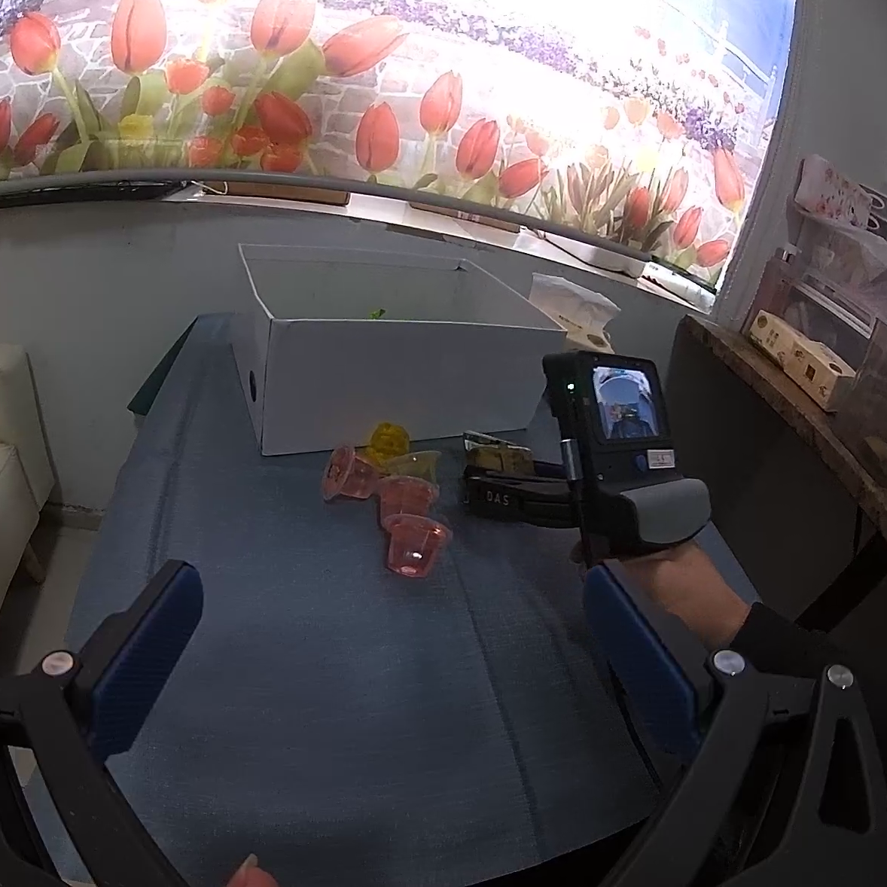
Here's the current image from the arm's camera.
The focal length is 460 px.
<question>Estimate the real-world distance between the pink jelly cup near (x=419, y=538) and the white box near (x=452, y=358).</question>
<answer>16.2 cm</answer>
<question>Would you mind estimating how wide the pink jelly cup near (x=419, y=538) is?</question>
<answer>3.7 cm</answer>
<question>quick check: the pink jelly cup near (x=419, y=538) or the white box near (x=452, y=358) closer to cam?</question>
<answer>the pink jelly cup</answer>
